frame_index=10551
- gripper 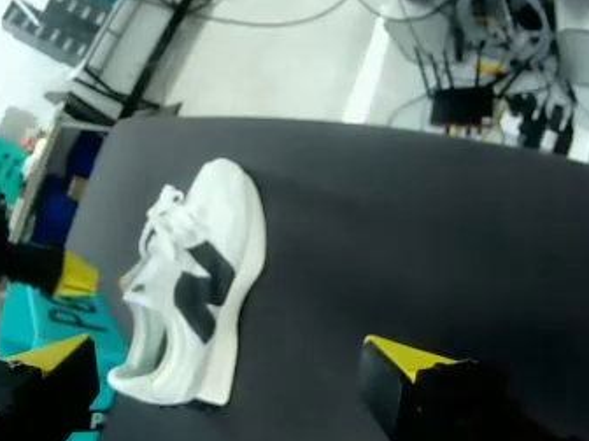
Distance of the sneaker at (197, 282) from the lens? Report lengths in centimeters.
35.1 cm
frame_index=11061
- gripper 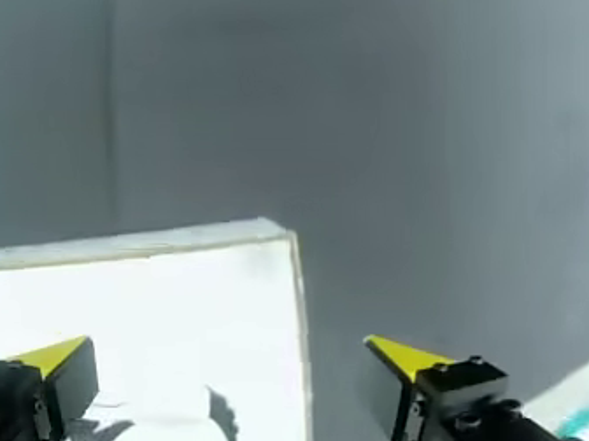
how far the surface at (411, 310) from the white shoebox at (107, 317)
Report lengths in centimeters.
29.3 cm
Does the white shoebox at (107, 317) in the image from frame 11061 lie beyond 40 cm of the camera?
no
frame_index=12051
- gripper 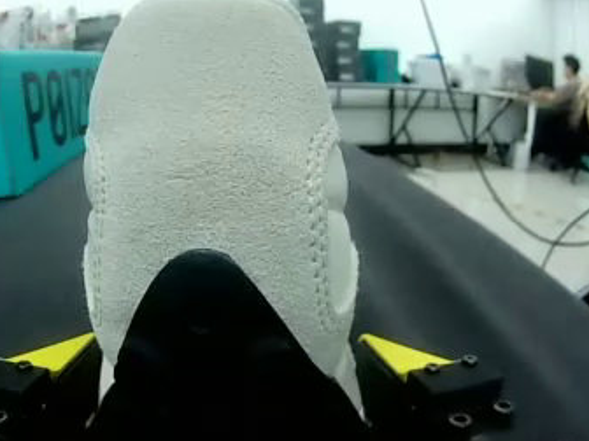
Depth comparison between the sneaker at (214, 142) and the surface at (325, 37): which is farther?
the surface at (325, 37)
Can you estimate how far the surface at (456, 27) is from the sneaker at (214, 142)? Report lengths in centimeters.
388.5 cm
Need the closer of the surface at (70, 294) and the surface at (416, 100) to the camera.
the surface at (70, 294)
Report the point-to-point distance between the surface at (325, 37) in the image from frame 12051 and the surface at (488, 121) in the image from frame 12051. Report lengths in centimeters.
214.3 cm
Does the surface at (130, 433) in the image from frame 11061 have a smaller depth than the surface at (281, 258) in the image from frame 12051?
no
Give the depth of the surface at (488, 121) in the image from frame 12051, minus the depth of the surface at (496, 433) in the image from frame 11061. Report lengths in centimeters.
349.1 cm
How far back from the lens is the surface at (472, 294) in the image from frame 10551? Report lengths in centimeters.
25.4 cm
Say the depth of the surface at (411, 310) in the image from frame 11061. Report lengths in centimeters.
35.9 cm
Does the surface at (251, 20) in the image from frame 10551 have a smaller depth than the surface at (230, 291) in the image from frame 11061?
no
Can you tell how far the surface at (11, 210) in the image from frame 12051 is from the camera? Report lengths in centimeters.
27.2 cm
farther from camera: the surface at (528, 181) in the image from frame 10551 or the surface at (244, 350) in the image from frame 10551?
the surface at (244, 350) in the image from frame 10551
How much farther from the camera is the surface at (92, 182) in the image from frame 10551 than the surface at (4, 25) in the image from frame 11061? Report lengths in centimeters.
67.0 cm
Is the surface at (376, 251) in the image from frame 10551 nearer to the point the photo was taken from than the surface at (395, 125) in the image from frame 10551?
yes
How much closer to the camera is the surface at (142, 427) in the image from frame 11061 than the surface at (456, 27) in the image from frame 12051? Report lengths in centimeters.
278.3 cm
